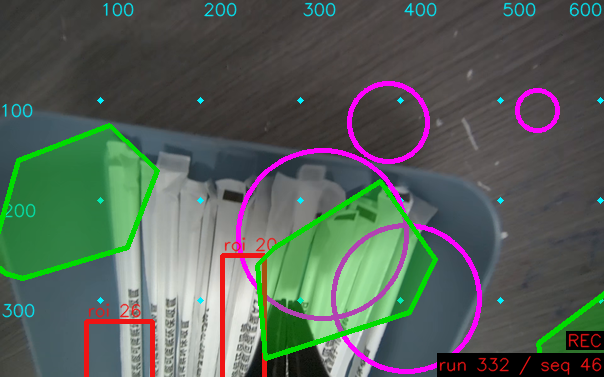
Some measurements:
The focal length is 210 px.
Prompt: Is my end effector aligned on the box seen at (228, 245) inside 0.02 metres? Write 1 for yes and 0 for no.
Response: 0

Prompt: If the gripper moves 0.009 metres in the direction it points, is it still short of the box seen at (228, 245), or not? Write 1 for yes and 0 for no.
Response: 1

